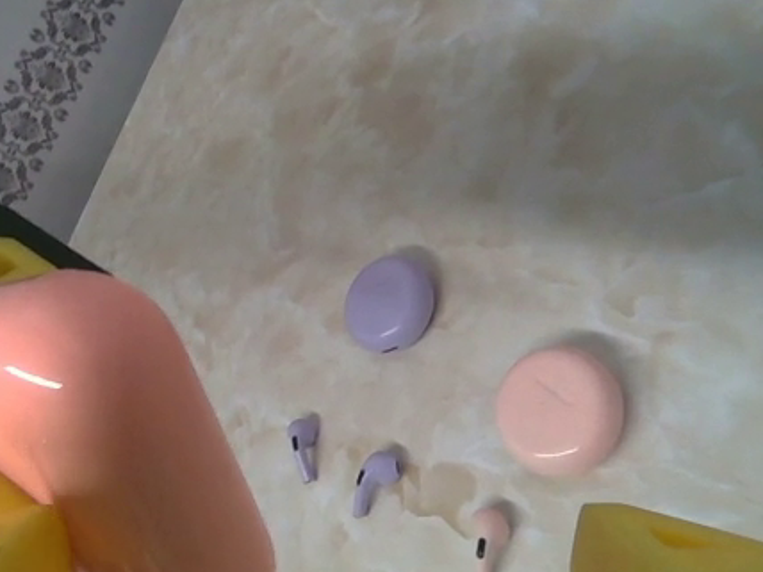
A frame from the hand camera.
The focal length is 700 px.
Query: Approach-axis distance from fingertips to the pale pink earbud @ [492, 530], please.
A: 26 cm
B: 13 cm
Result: B
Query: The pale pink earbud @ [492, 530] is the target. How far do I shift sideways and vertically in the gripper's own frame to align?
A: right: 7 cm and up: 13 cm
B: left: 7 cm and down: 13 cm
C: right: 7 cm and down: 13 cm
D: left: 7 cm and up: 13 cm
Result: C
